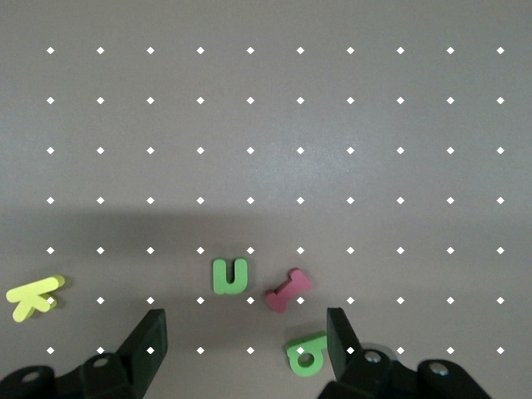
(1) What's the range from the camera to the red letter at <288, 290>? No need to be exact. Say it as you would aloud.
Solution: twenty-two centimetres
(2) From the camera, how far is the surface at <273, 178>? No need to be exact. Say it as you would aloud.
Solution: twenty-two centimetres
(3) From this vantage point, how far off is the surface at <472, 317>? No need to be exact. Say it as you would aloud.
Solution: twenty-four centimetres
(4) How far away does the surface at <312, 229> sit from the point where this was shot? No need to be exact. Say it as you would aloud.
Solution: twenty-three centimetres
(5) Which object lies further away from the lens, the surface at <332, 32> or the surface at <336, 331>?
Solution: the surface at <332, 32>
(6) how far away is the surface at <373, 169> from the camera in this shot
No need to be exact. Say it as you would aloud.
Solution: twenty-three centimetres
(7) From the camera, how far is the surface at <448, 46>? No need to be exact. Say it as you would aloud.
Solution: twenty-three centimetres
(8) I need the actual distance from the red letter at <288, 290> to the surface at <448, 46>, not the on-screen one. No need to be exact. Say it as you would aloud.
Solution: twenty-one centimetres
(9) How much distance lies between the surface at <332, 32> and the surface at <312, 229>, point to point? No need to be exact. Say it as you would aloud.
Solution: fourteen centimetres
